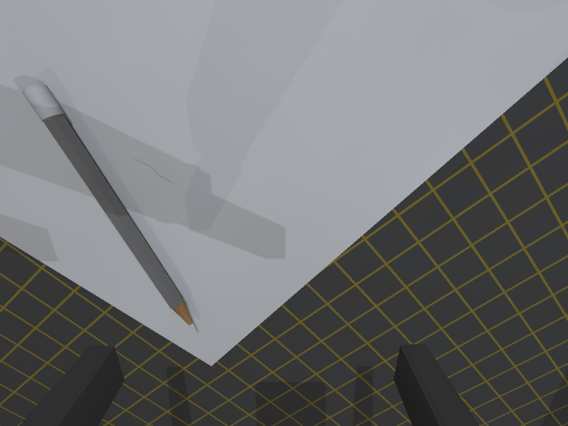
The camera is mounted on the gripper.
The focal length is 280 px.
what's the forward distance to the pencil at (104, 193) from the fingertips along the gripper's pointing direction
1.6 inches
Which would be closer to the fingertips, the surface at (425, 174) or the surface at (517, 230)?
The surface at (425, 174)
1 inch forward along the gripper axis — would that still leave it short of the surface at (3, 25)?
Yes
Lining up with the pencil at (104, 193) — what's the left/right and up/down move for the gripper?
Left by 2.8 inches and up by 2.1 inches
